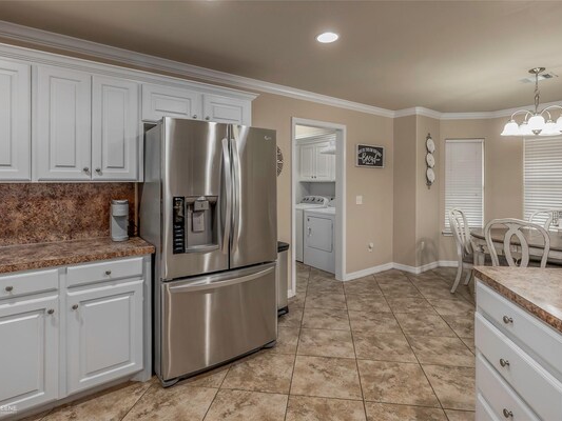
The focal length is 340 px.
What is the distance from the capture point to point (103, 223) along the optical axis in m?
2.76

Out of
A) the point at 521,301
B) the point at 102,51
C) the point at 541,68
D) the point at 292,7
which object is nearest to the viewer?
the point at 521,301

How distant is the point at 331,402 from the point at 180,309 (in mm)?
1148

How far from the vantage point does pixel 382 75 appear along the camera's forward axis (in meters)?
3.46

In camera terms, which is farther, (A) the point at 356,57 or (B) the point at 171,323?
(A) the point at 356,57

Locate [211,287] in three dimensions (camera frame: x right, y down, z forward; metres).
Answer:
(-0.49, 0.55, 2.40)

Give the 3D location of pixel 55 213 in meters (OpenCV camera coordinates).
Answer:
(-1.71, 0.02, 2.56)

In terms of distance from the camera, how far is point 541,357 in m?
1.14

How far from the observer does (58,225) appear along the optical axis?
2.57m

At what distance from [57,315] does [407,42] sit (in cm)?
311

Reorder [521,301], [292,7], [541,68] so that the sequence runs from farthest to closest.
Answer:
[541,68] → [292,7] → [521,301]

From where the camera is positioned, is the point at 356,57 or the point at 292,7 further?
the point at 356,57

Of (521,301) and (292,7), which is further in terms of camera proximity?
(292,7)

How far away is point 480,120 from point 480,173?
0.81 m

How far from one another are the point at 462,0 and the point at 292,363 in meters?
2.73

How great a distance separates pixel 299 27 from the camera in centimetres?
243

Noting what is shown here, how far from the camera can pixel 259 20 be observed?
2322 millimetres

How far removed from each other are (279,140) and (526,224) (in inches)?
101

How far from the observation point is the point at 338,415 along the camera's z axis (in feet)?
6.61

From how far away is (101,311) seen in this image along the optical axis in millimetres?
2154

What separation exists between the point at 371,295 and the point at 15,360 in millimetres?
3435

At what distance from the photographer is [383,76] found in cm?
349

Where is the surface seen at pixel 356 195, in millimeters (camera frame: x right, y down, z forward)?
(1069, -215, 4767)
